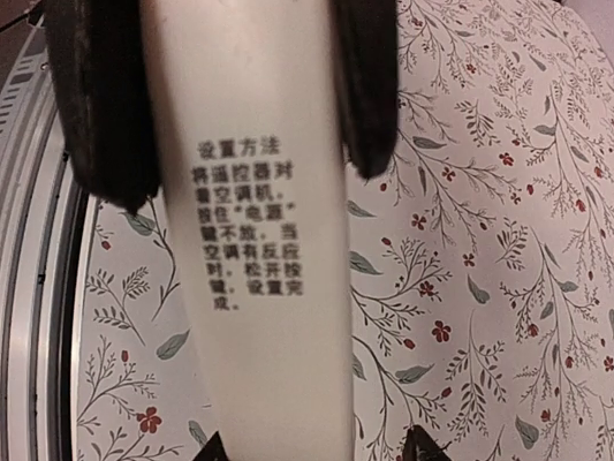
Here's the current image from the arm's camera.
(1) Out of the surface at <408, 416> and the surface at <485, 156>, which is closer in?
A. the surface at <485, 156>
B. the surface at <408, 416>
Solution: B
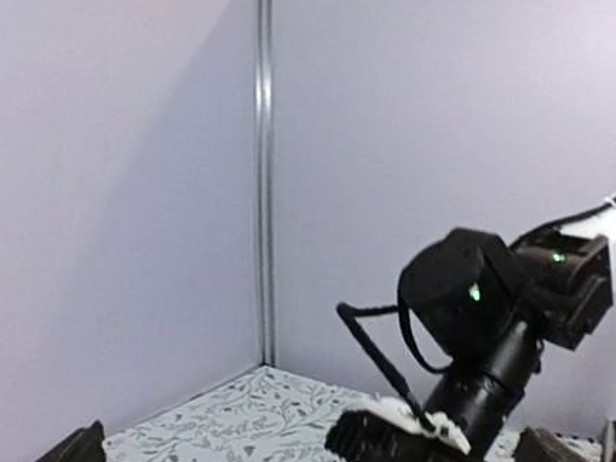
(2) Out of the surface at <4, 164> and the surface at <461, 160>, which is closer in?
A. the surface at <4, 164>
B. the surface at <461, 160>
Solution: A
